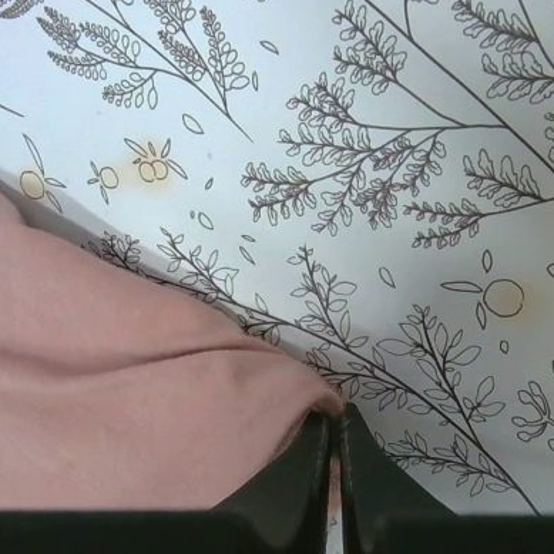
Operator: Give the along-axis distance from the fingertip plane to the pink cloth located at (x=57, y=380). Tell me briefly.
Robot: Close to 2.0 centimetres.
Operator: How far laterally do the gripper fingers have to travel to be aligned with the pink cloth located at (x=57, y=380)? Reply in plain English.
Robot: For the pink cloth located at (x=57, y=380): 8.6 centimetres to the left.
